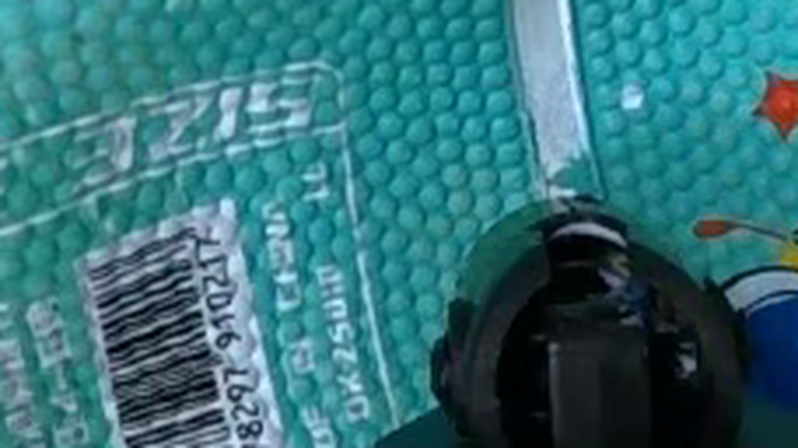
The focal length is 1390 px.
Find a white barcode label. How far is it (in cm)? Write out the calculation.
Location: (201, 446)
Edge pixels: (106, 406), (262, 369)
Size in pixels = √((262 − 106)² + (406 − 369)²) = 160 px
Real size ≈ 1.2 cm
Depth = focal length × real size / size in pixels = 1390 × 1.2 / 160 = 10.4 cm
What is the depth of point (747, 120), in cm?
11.1
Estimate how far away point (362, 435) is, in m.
0.113
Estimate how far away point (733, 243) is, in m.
0.113
